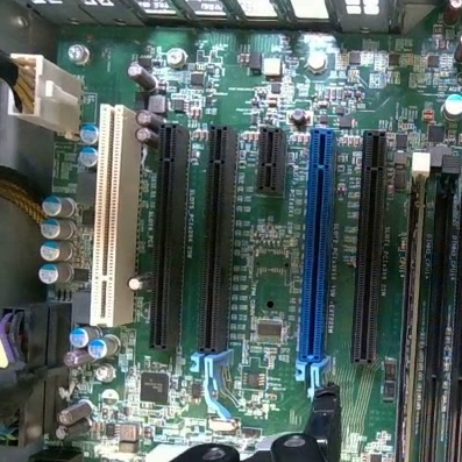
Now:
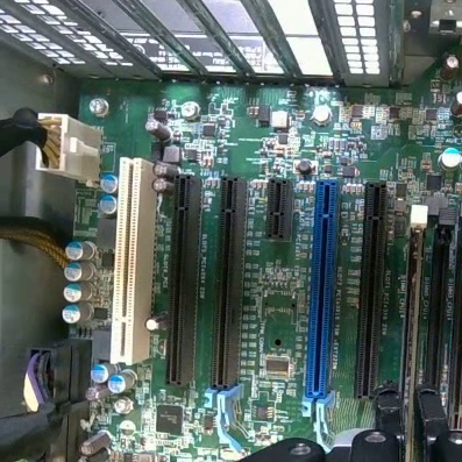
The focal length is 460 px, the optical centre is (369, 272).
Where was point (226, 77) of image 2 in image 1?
[215, 22]
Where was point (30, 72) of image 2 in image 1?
[3, 12]
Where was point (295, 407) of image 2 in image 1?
[287, 374]
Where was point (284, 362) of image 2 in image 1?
[277, 326]
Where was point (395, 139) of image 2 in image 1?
[394, 87]
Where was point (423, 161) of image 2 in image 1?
[424, 110]
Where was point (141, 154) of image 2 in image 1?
[124, 103]
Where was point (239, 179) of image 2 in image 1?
[228, 129]
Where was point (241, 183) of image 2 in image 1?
[231, 133]
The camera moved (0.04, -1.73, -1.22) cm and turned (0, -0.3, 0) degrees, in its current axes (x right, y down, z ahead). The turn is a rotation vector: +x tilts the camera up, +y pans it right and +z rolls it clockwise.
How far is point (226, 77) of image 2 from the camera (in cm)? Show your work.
In image 1: (215, 22)
Lens distortion: small
With the camera's turn undone = (215, 22) rotated by (0, 0.3, 0) degrees = (218, 22)
Disparity in y = 22 - 77 = -55 px
Pixels from centre = 22 - 272 = -250 px
Depth = (focal length × move down - pixels from centre × move ahead) / disparity = (460 × (-1.73) - (-250) × (-1.22)) / (-55) = (-795.8 - 305) / (-55) = -1100.8 / (-55) = 20.0 cm
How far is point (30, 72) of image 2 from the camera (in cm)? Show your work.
In image 1: (3, 12)
Lens distortion: small
With the camera's turn undone = (3, 12) rotated by (0, 0.3, 0) degrees = (7, 13)
Disparity in y = 13 - 72 = -59 px
Pixels from centre = 13 - 272 = -259 px
Depth = (focal length × move down - pixels from centre × move ahead) / disparity = (460 × (-1.73) - (-259) × (-1.22)) / (-59) = (-795.8 - 315.98) / (-59) = -1111.78 / (-59) = 18.8 cm
